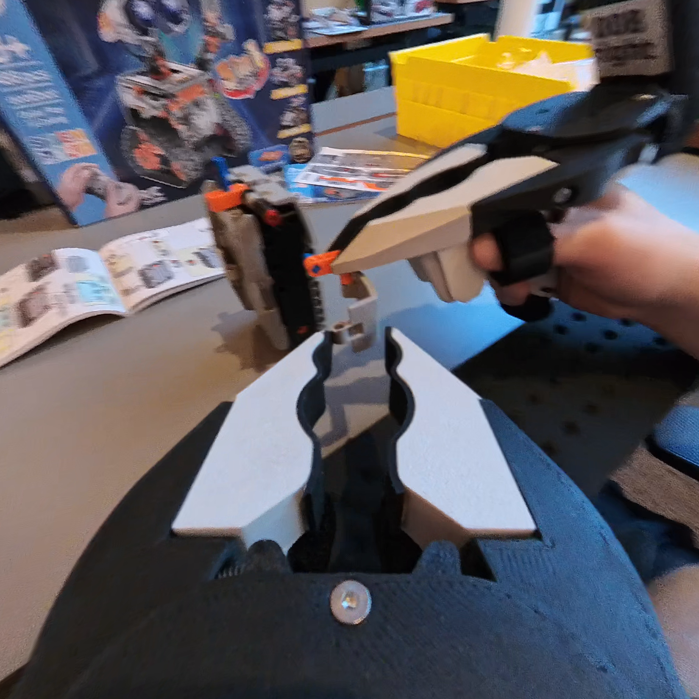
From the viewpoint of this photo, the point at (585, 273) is 17.3 centimetres away.
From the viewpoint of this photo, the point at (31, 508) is 19.2 centimetres away.
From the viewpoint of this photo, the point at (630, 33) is 14.7 centimetres away.
